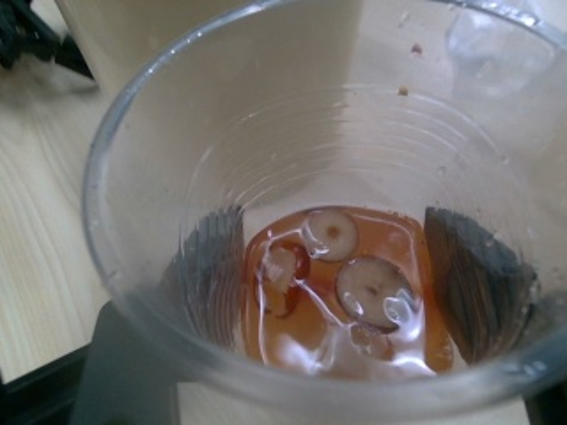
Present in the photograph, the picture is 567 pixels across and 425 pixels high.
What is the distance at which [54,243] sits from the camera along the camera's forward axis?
0.222m

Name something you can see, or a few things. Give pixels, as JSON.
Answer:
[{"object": "cup", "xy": [369, 213]}]

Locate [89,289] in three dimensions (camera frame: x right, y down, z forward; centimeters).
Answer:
(-10.0, 4.0, 20.3)

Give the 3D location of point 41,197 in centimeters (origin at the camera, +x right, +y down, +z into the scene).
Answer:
(-15.0, -0.9, 24.5)

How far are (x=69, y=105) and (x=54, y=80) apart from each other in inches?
1.73

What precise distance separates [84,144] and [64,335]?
0.140 metres

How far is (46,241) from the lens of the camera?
22.3cm

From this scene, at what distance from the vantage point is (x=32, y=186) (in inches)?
9.89

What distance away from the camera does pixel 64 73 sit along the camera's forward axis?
332 mm

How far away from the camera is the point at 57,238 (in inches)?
8.84

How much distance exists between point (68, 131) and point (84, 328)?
0.159 metres

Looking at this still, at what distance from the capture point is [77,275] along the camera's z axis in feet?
0.682

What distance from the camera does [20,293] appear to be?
8.03 inches

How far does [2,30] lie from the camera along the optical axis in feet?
0.861
